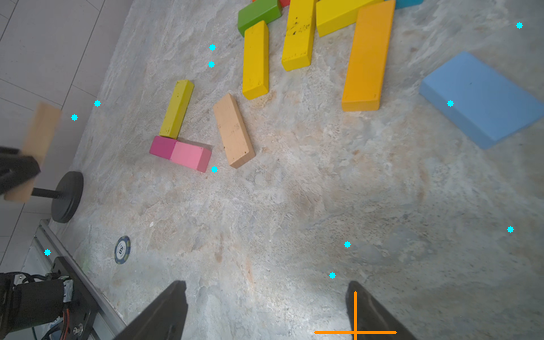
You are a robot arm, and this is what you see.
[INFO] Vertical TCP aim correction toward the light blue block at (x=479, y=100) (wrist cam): Up
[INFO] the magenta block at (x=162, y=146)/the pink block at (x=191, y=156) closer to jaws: The pink block
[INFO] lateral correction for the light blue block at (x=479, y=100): Right
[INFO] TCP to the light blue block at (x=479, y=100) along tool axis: 2.8 inches
